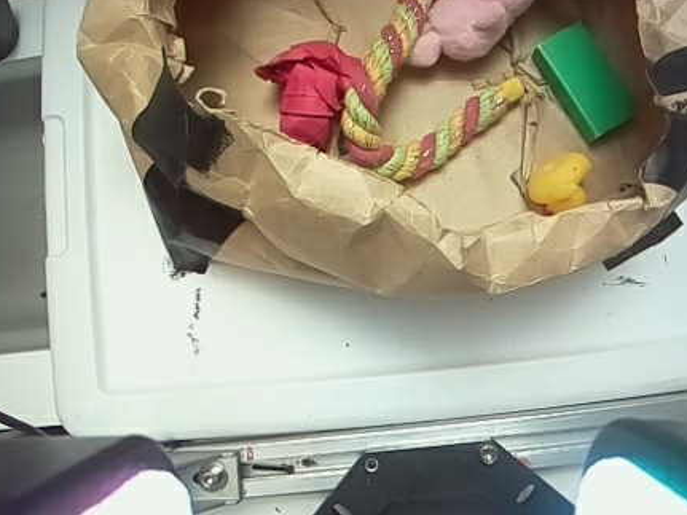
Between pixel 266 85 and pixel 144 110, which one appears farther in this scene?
pixel 266 85

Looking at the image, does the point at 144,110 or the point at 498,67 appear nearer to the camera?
the point at 144,110

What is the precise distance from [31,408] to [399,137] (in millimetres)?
276

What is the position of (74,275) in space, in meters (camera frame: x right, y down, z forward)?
(-0.158, 0.010, 0.309)

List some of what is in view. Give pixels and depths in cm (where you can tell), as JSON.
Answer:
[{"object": "rope", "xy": [380, 61]}, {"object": "red paper", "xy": [308, 86], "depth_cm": 26.1}]

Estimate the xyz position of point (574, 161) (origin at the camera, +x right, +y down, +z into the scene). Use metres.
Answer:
(0.125, -0.052, 0.280)

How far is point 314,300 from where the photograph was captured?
29.6 cm

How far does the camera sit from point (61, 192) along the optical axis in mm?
316

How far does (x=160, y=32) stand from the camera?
225mm

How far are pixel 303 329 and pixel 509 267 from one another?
5.45 inches

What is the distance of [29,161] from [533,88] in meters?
0.32

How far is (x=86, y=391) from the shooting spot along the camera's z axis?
29.9 centimetres

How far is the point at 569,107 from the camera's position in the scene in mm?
283

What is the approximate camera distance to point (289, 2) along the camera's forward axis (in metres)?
0.31

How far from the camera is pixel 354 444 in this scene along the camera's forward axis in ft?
0.94

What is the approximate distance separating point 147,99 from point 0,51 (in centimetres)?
20.9

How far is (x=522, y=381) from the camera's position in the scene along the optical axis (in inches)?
11.14
